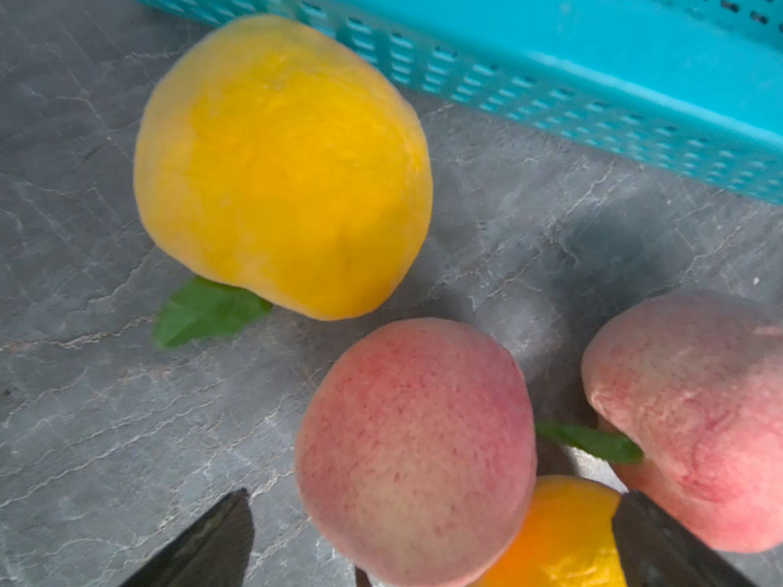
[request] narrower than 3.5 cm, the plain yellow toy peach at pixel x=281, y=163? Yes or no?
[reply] no
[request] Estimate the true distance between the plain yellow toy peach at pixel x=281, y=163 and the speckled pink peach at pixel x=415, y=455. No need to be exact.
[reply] 7 cm
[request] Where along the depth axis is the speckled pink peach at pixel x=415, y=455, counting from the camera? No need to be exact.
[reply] 9 cm
